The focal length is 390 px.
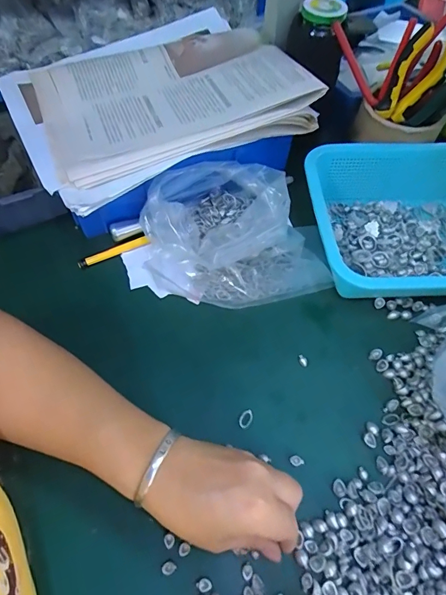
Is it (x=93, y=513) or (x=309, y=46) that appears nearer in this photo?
(x=93, y=513)

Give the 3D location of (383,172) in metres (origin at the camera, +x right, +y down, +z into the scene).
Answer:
(0.189, -0.147, 0.464)

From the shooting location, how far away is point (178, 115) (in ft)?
1.303

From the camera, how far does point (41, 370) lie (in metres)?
0.293

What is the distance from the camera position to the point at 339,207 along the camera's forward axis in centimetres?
48.2

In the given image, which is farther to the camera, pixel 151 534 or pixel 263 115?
pixel 263 115

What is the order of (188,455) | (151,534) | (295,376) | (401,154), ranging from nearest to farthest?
(188,455) → (151,534) → (295,376) → (401,154)

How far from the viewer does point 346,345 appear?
399mm

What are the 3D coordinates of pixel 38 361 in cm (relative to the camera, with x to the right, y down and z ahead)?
(-14.0, 4.8, 29.7)

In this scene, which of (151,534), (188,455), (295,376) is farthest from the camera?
(295,376)

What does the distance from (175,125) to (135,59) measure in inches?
5.53

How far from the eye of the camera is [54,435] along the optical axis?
28.4cm

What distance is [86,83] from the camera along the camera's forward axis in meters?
0.438

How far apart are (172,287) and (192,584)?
0.253 meters

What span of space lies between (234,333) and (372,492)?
181 millimetres

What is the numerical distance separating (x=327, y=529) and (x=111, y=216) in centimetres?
36.3

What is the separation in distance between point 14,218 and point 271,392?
346mm

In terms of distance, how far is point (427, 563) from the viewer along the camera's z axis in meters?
0.300

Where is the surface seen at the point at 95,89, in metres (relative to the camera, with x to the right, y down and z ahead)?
(-0.143, -0.234, 0.431)

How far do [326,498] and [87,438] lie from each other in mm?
197

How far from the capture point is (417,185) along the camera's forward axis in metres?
0.481

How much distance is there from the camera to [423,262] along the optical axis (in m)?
0.448

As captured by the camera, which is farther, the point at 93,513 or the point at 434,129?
the point at 434,129
